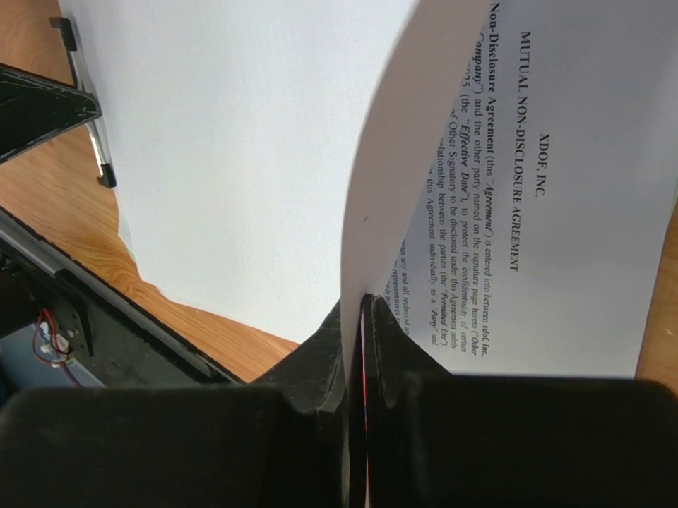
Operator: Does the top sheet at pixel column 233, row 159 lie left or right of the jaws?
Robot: Left.
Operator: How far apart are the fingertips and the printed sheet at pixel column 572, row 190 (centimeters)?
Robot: Roughly 7.7 cm.
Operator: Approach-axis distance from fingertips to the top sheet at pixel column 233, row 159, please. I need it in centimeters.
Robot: Roughly 9.6 cm.
